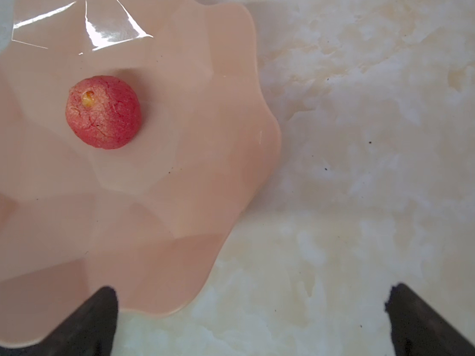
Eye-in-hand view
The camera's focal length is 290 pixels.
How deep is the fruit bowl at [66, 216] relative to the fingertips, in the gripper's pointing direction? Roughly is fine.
111 mm

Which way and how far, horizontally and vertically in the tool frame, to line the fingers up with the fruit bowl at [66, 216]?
left by 139 mm / down by 63 mm

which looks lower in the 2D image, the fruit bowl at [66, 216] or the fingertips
the fingertips

